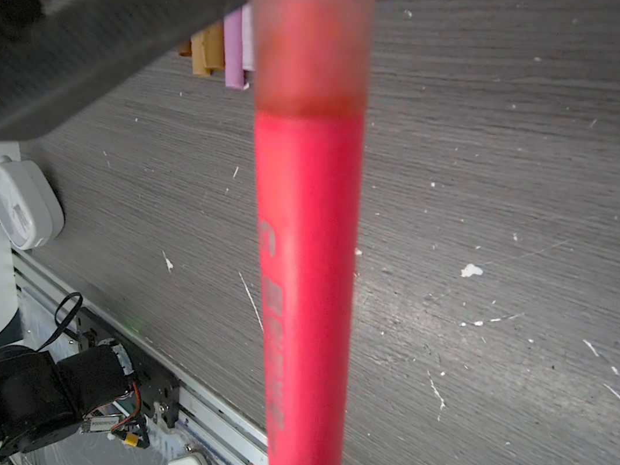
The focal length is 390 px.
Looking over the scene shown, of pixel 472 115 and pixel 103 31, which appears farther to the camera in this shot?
pixel 472 115

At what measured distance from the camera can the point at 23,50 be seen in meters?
0.067

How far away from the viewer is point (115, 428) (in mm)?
394

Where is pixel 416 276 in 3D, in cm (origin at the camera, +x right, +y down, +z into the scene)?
(6.4, 2.7, 23.6)

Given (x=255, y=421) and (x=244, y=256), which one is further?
(x=255, y=421)

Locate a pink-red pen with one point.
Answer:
(304, 291)

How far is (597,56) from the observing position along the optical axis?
0.178 metres

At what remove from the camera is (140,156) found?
0.379 metres

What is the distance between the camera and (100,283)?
469 mm

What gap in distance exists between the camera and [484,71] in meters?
0.203

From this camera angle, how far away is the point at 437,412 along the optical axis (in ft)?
0.782

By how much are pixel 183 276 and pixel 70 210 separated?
0.215 m

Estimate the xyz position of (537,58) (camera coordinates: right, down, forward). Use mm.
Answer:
(104, -73, 190)

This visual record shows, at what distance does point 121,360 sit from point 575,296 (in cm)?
43.4

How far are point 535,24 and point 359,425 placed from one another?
24.4cm

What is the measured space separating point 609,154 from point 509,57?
61 mm

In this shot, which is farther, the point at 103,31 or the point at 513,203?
the point at 513,203

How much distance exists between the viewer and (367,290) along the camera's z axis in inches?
10.11
